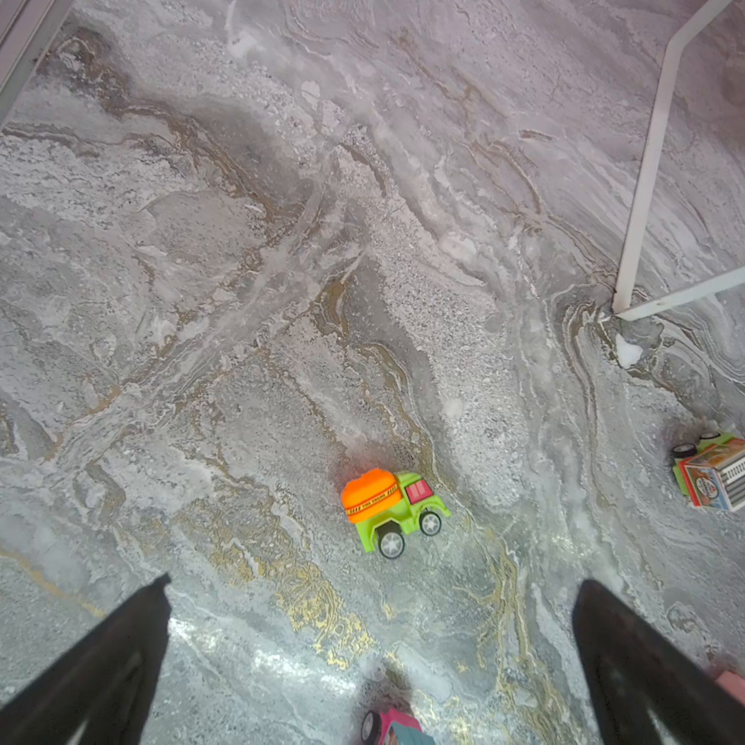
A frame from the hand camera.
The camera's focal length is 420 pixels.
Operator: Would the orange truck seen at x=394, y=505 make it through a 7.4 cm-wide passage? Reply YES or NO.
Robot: YES
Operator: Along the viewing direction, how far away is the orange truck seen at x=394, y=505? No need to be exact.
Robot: About 21 cm
